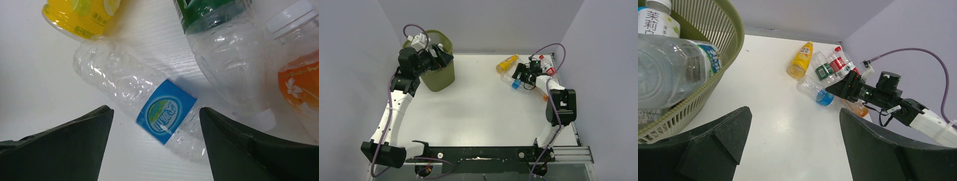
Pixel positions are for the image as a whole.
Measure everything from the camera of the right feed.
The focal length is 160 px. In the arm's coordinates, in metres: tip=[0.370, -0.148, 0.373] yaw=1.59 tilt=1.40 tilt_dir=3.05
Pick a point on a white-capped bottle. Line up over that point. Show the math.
White-capped bottle: pixel (655, 17)
Spot straight below the gripper: (722, 153)
Gap right in the picture ≈ -0.161 m
Gap up in the picture ≈ 0.144 m
Picture right, in the arm's axes = (cos(yaw), sin(yaw)) = (cos(1.59), sin(1.59)) = (-0.019, 1.000)
Picture up, in the arm's axes = (-sin(yaw), cos(yaw)) = (-1.000, -0.019)
Move = gap right × picture right + gap up × picture up = -0.161 × (-0.019, 1.000) + 0.144 × (-1.000, -0.019) = (-0.141, -0.164) m
Goal = tip + move = (0.370, -0.148) + (-0.141, -0.164) = (0.229, -0.312) m
Length of the move = √((-0.141)² + (-0.164)²) = 0.216 m
Already lined up (within 0.02 m)? 0.216 ≥ 0.02, so no
